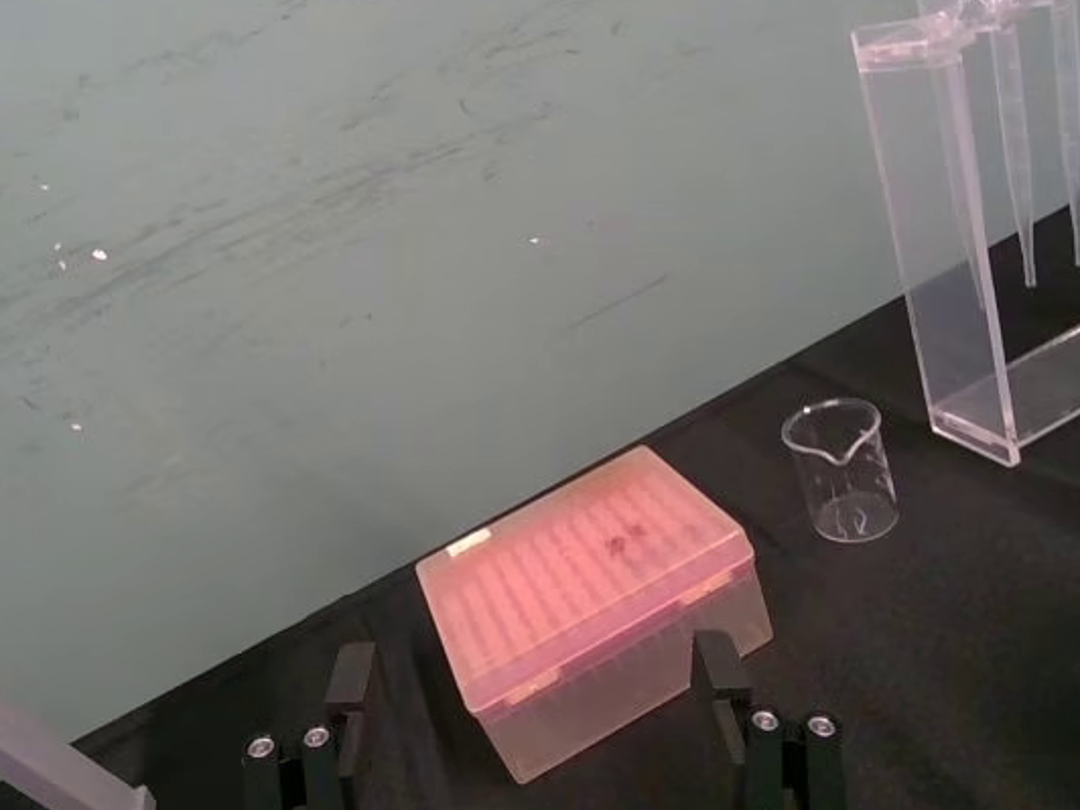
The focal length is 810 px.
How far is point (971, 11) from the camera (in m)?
0.283
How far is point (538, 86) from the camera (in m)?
0.625
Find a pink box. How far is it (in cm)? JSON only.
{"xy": [583, 593], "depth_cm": 29.7}
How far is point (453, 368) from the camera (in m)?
0.672
